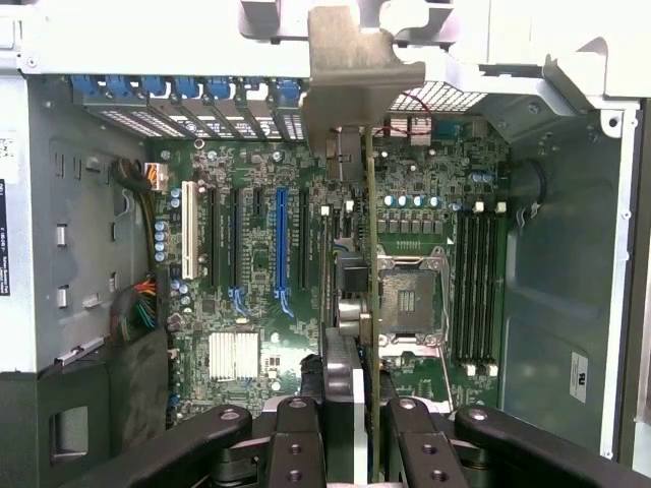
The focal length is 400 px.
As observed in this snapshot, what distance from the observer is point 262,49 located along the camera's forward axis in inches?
8.20

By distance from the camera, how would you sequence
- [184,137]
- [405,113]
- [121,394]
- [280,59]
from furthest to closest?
[184,137] → [405,113] → [121,394] → [280,59]

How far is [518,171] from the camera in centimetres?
34.8

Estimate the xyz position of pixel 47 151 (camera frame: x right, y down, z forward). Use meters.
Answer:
(-0.161, -0.056, 0.230)

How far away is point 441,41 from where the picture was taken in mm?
370

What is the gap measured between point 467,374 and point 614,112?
0.238m

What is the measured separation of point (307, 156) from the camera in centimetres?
36.1

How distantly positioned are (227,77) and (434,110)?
6.66 inches

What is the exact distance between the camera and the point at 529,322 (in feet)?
1.072

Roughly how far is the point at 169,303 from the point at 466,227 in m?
0.279

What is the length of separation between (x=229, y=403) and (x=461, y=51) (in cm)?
39.6

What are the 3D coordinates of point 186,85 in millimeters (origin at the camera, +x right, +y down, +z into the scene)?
(-82, -97, 237)

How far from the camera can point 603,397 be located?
22.7cm

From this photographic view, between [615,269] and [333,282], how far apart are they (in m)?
0.211

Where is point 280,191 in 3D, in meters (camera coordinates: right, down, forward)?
(-0.039, -0.050, 0.353)

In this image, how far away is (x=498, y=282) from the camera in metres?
0.369

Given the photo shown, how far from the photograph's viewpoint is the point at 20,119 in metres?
0.214

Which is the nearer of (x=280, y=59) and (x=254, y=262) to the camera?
(x=280, y=59)

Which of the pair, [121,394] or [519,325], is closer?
[121,394]

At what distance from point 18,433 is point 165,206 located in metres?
0.200

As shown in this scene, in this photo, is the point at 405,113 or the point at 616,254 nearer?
the point at 616,254

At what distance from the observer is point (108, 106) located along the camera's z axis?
0.822ft

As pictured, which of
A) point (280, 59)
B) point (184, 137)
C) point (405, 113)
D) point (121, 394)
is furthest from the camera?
point (184, 137)
